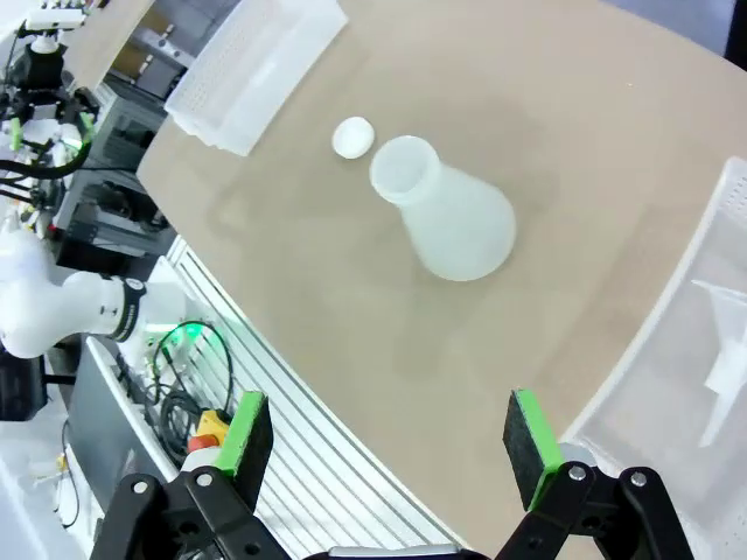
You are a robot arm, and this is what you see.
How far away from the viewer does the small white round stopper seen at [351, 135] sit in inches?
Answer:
Approximately 19.9 inches.
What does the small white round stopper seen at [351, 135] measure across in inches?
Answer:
Approximately 2.2 inches.
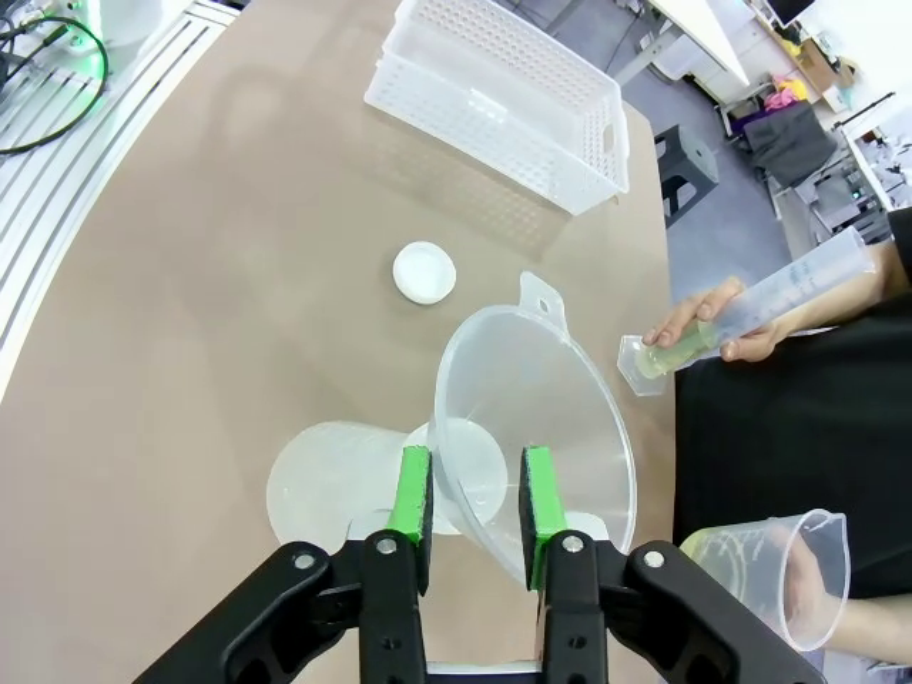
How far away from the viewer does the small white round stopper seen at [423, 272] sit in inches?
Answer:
Approximately 16.7 inches.
